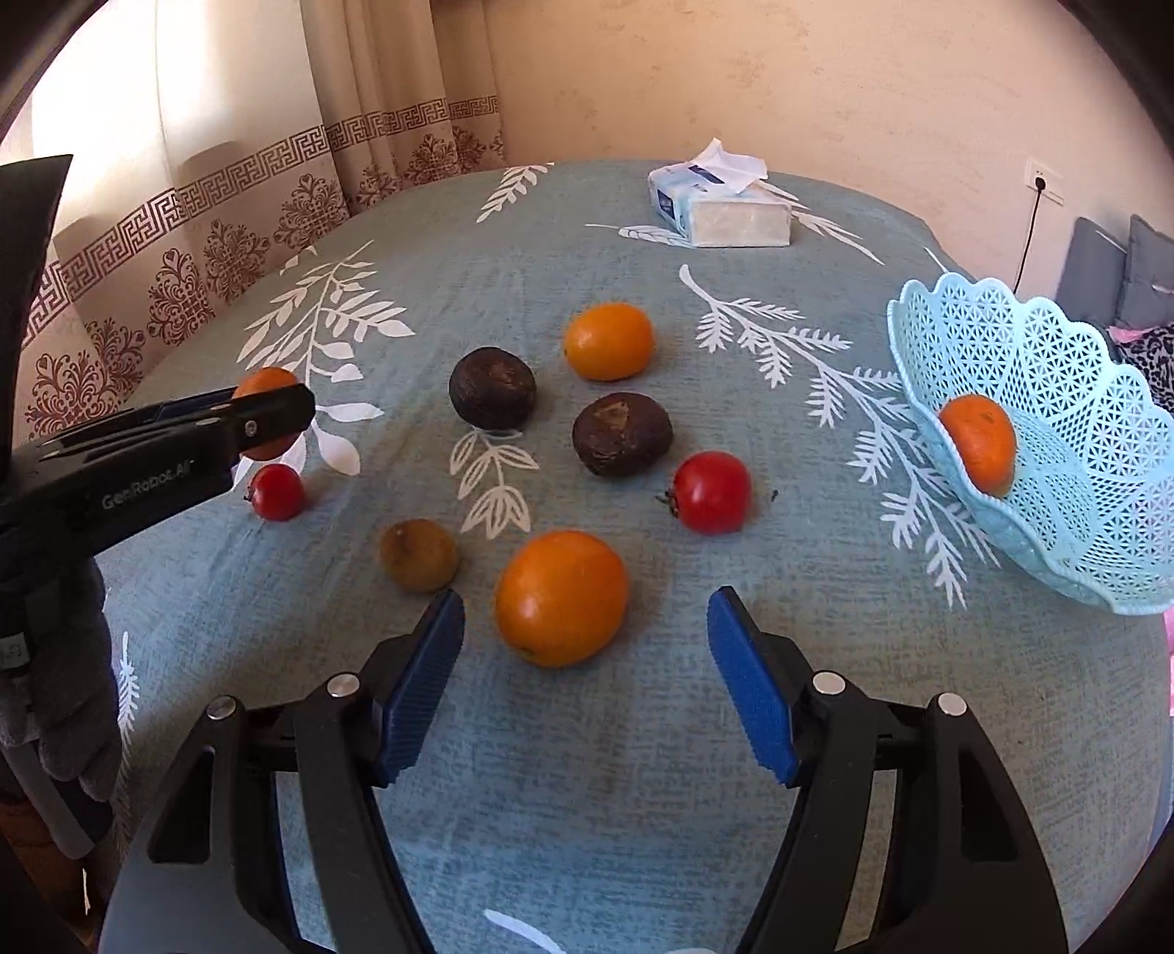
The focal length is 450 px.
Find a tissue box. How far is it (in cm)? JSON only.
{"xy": [722, 206], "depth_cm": 29.3}
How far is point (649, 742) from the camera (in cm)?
11.1
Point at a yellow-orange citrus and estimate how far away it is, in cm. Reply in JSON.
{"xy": [562, 596], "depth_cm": 11.8}
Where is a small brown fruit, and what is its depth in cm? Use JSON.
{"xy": [419, 555], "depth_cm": 14.2}
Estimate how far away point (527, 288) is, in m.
0.295
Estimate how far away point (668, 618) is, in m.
0.138
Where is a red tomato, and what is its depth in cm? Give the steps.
Pixel: (711, 490)
Opposite edges: (707, 451), (711, 535)
Span in the image = sqrt((711 - 707)^2 + (535 - 451)^2) = 84 px
Real span: about 2.9 cm
Depth = focal length * real span / span in the image = 450 * 2.9 / 84 = 15.5 cm
